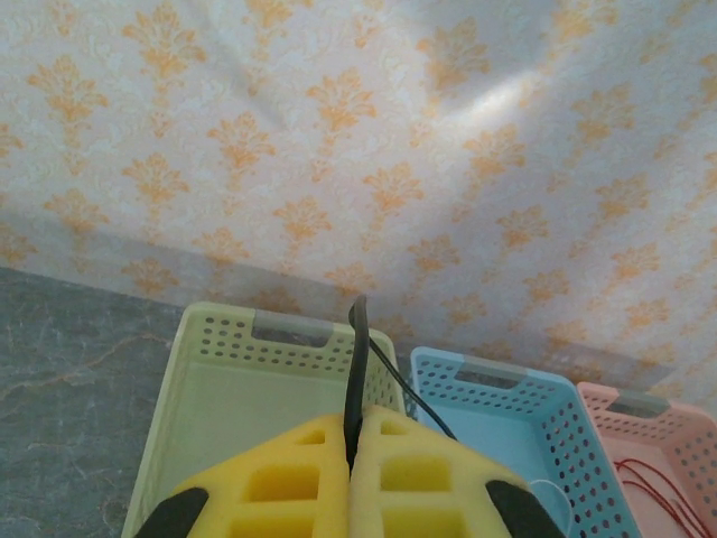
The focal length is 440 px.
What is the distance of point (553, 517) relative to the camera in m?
0.465

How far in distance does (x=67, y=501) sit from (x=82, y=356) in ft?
0.447

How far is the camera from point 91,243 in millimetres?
455

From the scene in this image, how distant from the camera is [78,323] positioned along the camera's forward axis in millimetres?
454

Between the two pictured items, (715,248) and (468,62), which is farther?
(715,248)

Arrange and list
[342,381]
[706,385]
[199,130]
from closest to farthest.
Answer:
1. [199,130]
2. [342,381]
3. [706,385]

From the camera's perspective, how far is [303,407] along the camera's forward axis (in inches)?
18.27

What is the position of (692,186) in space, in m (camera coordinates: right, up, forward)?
(0.324, 0.079, 0.415)

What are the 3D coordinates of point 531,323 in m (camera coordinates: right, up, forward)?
(0.219, -0.065, 0.540)

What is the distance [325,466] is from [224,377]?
0.420 m

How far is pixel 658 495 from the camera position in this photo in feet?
1.736

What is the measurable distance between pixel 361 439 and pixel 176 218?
409mm

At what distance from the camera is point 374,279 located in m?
0.492

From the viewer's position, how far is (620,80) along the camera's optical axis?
13.83 inches

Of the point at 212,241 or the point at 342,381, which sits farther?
the point at 342,381

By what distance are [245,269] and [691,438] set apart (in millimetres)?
598

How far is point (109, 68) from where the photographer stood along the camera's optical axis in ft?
1.130

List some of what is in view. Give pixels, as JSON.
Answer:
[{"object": "black cable", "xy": [359, 336]}]
